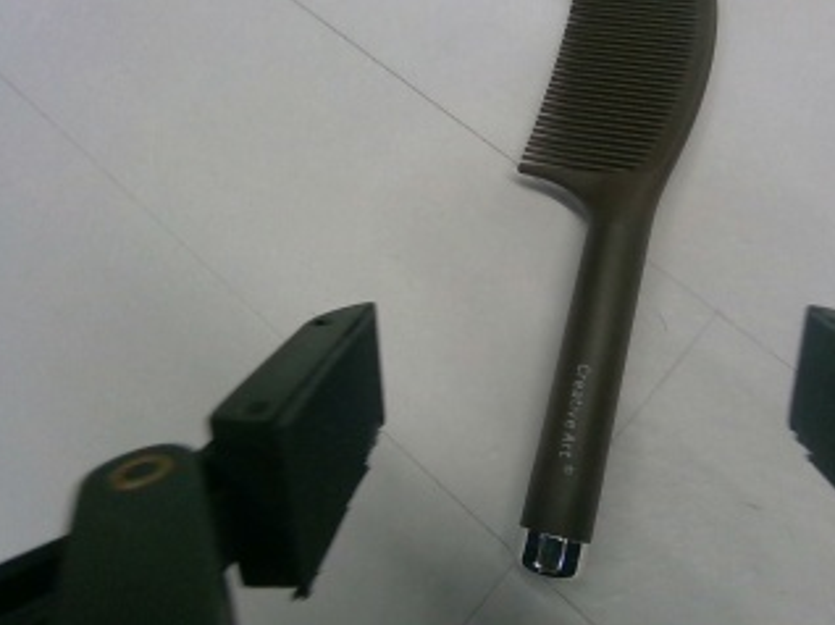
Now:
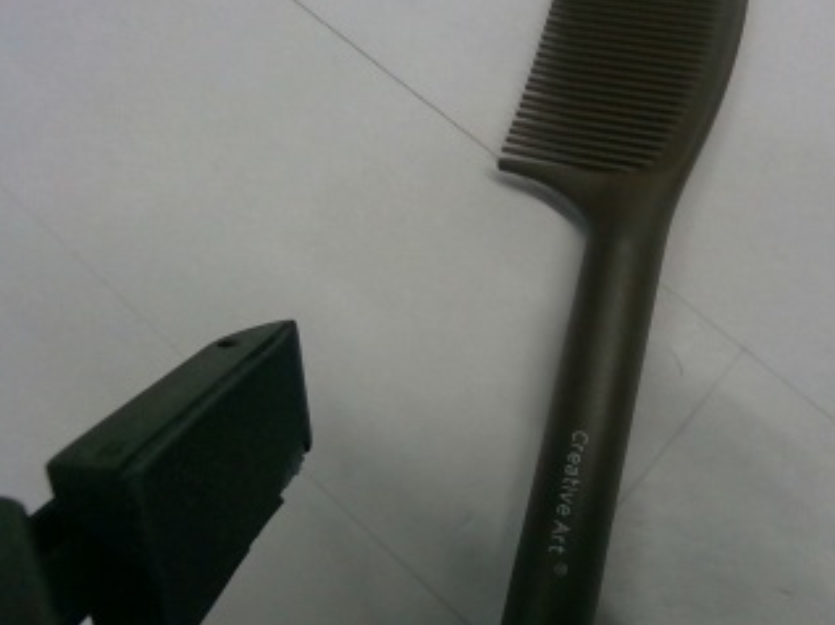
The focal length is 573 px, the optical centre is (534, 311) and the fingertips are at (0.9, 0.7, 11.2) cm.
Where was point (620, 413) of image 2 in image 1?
[616, 352]
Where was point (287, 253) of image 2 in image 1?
[352, 242]
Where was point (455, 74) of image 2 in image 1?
[483, 101]
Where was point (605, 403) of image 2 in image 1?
[603, 344]
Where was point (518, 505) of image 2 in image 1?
[534, 434]
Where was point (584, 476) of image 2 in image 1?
[587, 399]
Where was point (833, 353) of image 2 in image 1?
[790, 315]
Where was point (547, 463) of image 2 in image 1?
[558, 390]
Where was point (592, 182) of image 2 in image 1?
[592, 179]
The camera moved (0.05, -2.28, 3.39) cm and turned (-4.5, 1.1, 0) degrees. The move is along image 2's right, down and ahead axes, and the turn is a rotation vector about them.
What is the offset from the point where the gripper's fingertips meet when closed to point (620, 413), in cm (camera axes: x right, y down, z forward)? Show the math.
In image 1: (616, 352)
Lens distortion: small
Without the rotation = (616, 352) rotated by (4.5, -1.1, 0) degrees = (605, 307)
Parallax in y = 307 - 413 = -106 px
Pixels from centre = 307 - 311 = -4 px
Depth = (focal length · move down - pixels from centre · move ahead) / parallax = (573 · (-2.28) - (-4) · 3.39) / (-106) = (-1306.44 - (-13.56)) / (-106) = -1292.88 / (-106) = 12.2 cm
Right of the camera = (x - centre x) · depth / focal length = (620 - 534) · 12.2 / 573 = 1.8 cm
Down from the camera = (y - centre y) · depth / focal length = (413 - 311) · 12.2 / 573 = 2.2 cm
Offset = (right, down, depth) - fingertips = (1.8, 2.2, 12.2) - (0.9, 0.7, 11.2) = (0.9, 1.5, 1.0) cm
Between the fingers? maybe
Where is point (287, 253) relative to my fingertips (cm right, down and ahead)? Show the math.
In image 1: (352, 242)
Lens distortion: small
Without the rotation = (352, 242) rotated by (4.5, -1.1, 0) degrees = (337, 195)
Parallax in y = 195 - 253 = -58 px
Pixels from centre = 195 - 311 = -116 px
Depth = (focal length · move down - pixels from centre · move ahead) / parallax = (573 · (-2.28) - (-116) · 3.39) / (-58) = (-1306.44 - (-393.24)) / (-58) = -913.2 / (-58) = 15.7 cm
Right of the camera = (x - centre x) · depth / focal length = (287 - 534) · 15.7 / 573 = -6.8 cm
Down from the camera = (y - centre y) · depth / focal length = (253 - 311) · 15.7 / 573 = -1.6 cm
Offset = (right, down, depth) - fingertips = (-6.8, -1.6, 15.7) - (0.9, 0.7, 11.2) = (-7.7, -2.3, 4.5) cm
Between the fingers? no
